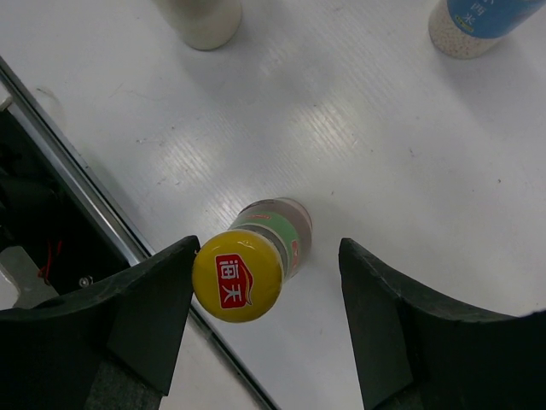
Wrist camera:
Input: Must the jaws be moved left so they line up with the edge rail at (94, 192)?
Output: Yes.
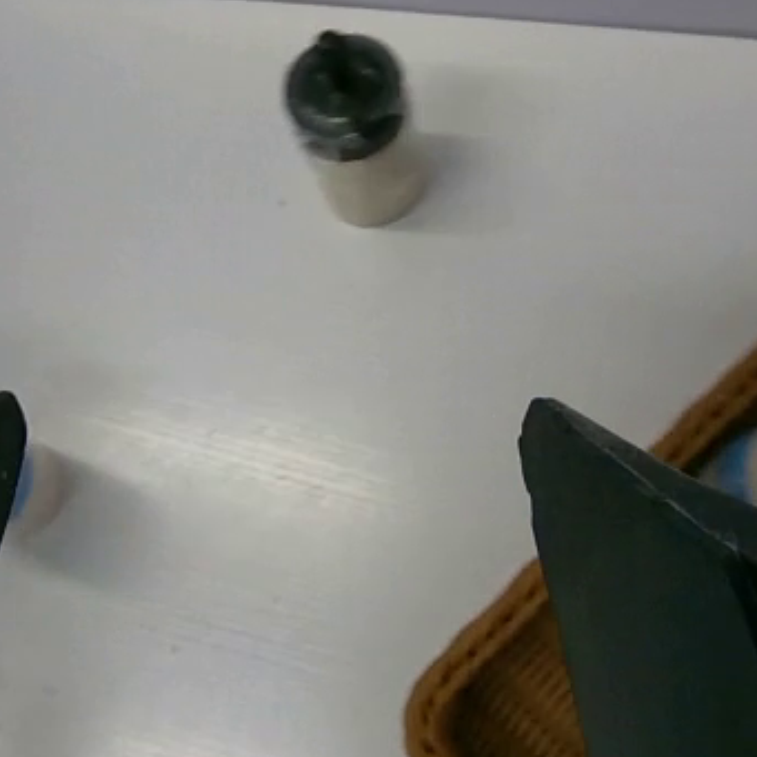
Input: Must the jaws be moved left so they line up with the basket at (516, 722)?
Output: No.
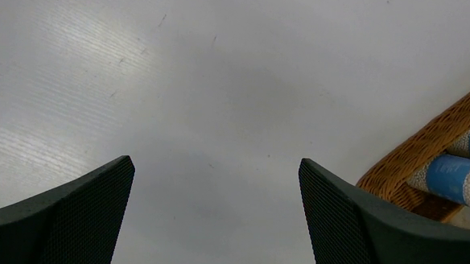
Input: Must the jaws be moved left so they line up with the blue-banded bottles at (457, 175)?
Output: No.
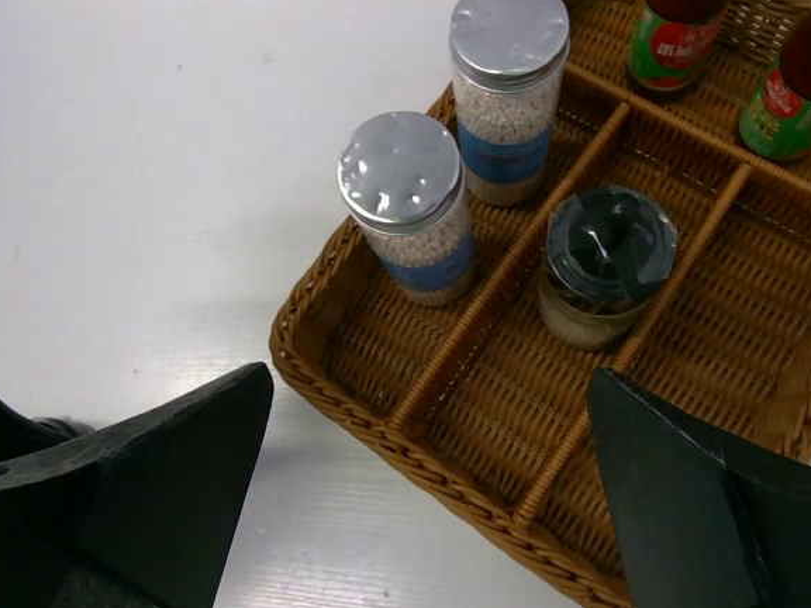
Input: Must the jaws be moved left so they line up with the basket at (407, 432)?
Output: Yes.
